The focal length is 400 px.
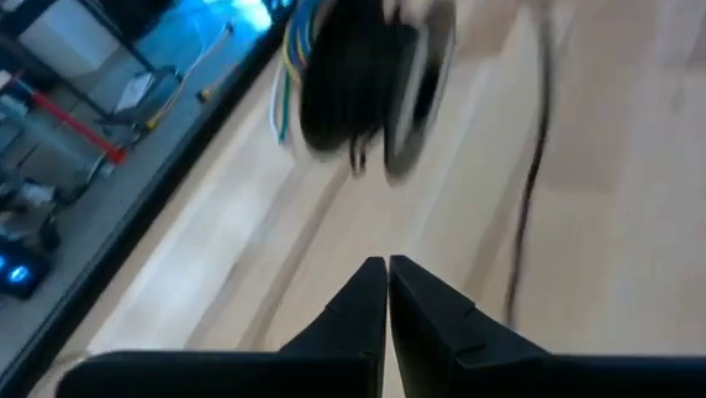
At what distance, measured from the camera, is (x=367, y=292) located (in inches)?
3.16

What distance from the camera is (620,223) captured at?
18.3 centimetres

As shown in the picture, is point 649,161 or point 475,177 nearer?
point 649,161

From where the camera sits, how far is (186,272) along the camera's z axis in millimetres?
310

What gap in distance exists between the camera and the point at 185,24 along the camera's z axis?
154.43 inches

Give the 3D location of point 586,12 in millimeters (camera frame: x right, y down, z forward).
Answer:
(157, -124, 273)

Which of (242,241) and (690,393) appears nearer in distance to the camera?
(690,393)

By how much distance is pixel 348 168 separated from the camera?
0.294m

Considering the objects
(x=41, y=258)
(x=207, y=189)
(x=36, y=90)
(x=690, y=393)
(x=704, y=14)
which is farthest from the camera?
(x=36, y=90)

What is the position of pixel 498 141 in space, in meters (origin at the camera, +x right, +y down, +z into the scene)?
(0.087, -0.035, 0.244)

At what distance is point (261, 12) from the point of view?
3254 millimetres

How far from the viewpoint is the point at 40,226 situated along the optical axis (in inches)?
104.94

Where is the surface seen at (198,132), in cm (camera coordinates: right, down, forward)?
(-16.1, -6.8, 41.2)

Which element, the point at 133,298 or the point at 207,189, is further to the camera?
the point at 207,189

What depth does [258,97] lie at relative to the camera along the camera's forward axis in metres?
0.429

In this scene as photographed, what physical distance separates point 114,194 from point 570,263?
2.866m

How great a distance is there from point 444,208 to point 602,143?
87 mm

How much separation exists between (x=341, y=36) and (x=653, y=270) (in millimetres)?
156

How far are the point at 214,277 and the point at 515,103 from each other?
23.9 cm

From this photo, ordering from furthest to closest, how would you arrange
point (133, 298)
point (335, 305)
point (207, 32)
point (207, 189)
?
point (207, 32), point (207, 189), point (133, 298), point (335, 305)

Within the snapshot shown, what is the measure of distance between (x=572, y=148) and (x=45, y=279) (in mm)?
2841

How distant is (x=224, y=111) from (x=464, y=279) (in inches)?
12.98

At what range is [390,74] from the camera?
0.139 metres
